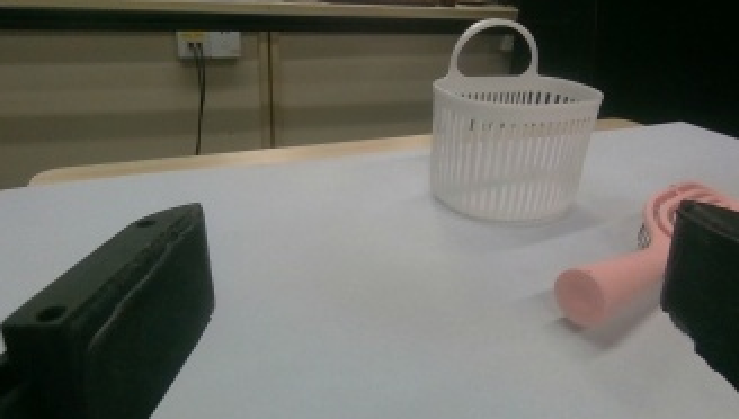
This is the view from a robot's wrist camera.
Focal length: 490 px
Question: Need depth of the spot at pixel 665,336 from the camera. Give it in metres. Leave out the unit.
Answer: 0.26

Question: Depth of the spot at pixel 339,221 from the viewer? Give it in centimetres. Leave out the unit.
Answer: 36

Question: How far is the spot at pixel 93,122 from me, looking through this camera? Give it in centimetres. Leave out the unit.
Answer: 135

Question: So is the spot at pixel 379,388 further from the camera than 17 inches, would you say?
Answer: No.

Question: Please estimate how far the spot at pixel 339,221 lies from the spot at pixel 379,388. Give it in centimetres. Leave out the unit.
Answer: 16

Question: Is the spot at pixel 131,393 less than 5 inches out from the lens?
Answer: Yes.

